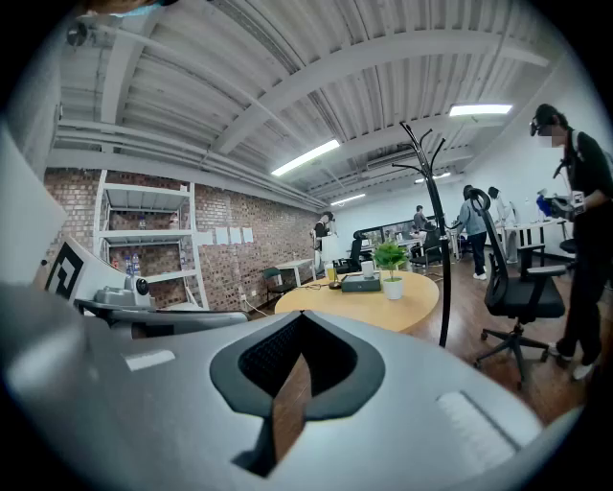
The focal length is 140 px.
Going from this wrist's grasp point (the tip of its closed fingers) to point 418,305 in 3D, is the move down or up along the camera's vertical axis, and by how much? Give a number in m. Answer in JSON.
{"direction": "down", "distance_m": 0.224}

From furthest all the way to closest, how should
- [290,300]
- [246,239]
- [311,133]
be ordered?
[246,239]
[311,133]
[290,300]

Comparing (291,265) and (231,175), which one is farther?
(291,265)

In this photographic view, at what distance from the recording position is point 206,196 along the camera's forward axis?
6.641 feet

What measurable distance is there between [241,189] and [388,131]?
2.976 m

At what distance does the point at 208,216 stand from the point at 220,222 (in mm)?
230

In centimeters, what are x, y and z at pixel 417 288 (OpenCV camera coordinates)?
(61.5, 26.1, 66.7)

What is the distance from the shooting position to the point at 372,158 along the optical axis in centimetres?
315.0

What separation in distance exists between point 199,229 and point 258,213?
130.9 centimetres

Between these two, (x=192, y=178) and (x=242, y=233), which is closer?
(x=192, y=178)

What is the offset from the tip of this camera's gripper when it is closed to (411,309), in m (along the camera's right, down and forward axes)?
(0.446, 0.231, 0.387)

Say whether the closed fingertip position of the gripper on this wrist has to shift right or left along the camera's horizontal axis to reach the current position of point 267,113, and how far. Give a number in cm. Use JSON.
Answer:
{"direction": "left", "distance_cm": 42.8}

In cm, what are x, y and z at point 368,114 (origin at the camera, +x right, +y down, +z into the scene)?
(99.9, -201.8, 178.1)

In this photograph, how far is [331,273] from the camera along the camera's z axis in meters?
1.196

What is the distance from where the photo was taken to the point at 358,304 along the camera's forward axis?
67.8 centimetres

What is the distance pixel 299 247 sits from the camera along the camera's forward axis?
13.525 ft

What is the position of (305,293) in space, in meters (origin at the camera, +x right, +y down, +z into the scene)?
(-0.005, 0.380, 1.009)

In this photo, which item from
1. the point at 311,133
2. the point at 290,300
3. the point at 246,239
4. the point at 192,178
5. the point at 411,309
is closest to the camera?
the point at 411,309

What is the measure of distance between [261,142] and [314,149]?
1.073 m

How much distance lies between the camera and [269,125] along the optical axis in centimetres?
183.3

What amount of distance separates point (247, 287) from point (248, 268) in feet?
1.150

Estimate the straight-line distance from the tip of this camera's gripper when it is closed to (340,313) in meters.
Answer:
0.624

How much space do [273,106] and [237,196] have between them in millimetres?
1722

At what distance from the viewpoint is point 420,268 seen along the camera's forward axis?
9.866 feet

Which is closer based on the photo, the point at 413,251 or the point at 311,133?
the point at 311,133

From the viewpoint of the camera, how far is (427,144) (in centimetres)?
243.3

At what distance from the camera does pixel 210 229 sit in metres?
2.031
